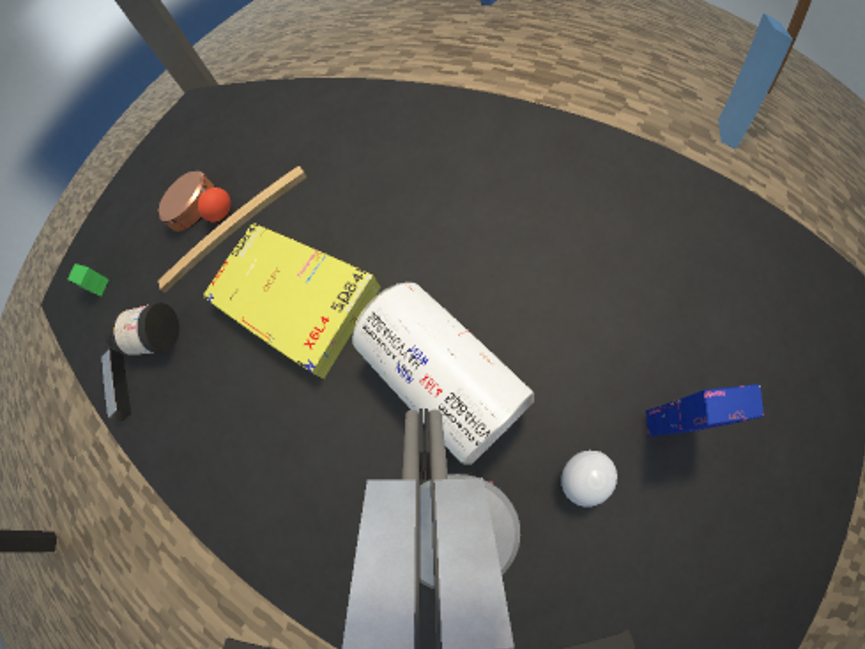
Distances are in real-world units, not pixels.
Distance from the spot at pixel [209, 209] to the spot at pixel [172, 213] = 7.3cm
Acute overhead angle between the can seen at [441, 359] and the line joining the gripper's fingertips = 48 degrees
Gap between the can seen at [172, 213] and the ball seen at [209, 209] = 1.3cm
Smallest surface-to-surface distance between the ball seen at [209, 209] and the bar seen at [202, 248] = 0.8cm
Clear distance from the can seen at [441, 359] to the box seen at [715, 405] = 9.7cm
